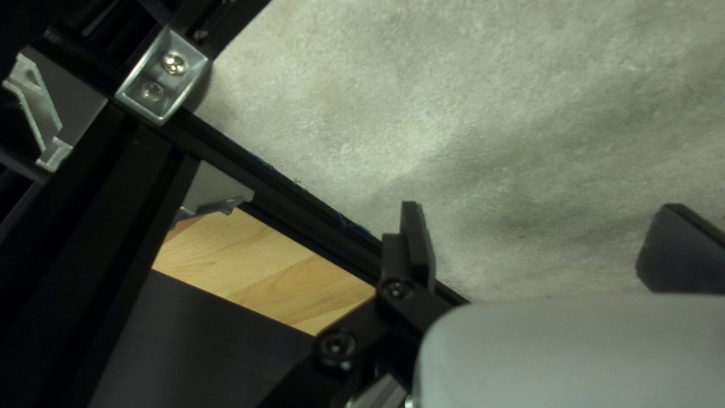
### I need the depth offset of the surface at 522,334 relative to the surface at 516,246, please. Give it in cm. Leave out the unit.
-17.9

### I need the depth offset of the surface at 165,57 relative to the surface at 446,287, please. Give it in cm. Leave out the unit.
-13.9

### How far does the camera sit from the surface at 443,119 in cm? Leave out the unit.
17.8

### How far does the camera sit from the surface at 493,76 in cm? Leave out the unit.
16.0

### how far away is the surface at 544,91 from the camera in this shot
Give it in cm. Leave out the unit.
16.4

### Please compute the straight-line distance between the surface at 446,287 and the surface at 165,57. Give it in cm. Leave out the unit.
22.8

